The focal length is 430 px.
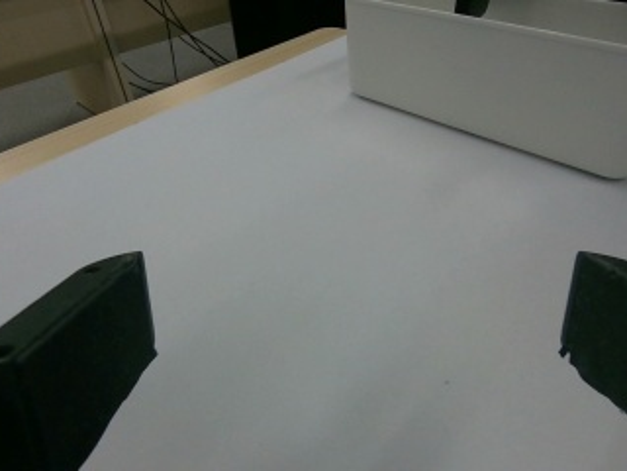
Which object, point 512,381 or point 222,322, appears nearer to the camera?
point 512,381

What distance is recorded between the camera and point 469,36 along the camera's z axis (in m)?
0.321

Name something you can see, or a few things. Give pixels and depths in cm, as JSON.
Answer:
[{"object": "bin", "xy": [516, 93], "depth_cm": 32.0}]

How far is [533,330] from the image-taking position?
0.223 m

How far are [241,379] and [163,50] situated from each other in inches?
79.07

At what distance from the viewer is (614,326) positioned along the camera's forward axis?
77mm

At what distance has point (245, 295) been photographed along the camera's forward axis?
0.247 meters

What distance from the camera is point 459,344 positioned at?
0.715ft

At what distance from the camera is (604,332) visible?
79 millimetres

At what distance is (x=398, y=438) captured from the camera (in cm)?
18.3

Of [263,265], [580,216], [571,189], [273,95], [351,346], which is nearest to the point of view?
[351,346]

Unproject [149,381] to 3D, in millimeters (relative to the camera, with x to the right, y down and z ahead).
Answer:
(-79, 71, 207)

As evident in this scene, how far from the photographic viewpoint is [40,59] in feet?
4.656

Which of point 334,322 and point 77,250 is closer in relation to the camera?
point 334,322

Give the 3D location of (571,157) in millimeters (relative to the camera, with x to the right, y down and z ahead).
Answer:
(198, -60, 321)

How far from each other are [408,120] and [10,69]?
1.499m

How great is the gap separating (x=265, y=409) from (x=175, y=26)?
5.570ft

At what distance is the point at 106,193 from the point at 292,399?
0.731 ft
